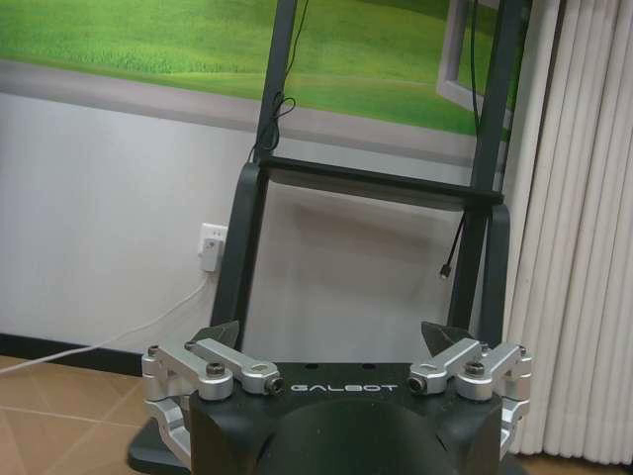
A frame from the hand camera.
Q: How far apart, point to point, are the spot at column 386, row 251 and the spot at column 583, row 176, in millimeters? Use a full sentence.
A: Measured point to point, the spot at column 386, row 251 and the spot at column 583, row 176 are 491 mm apart.
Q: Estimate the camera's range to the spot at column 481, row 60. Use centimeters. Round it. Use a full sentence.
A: In this image, the depth of the spot at column 481, row 60 is roughly 102 cm.
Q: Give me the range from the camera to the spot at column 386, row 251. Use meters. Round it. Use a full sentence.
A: The spot at column 386, row 251 sits 1.04 m from the camera.
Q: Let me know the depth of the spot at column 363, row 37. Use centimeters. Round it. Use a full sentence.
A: The z-distance from the camera to the spot at column 363, row 37 is 101 cm.
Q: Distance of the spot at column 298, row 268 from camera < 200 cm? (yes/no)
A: Yes
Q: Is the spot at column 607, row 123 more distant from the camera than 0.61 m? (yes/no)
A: Yes
